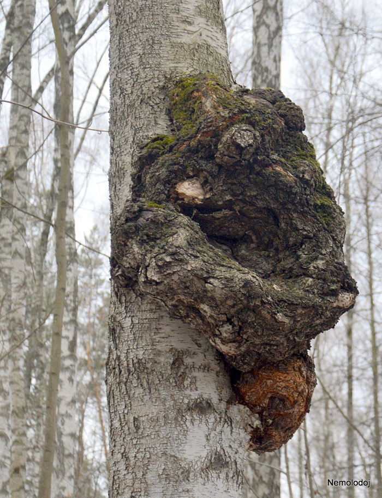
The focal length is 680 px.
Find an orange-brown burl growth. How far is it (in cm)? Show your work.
Pixel: (278, 400)
Edges: (257, 452), (293, 357)
Apparent size = √((293 − 257)² + (452 − 357)²) = 102 px
Physical size ≈ 20.0 cm
Depth = focal length × physical size ÷ apparent size = 680 × 20.0 ÷ 102 = 133.3 cm
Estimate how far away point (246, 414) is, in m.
1.323
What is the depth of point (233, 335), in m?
1.229
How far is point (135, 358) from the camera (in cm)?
129.1
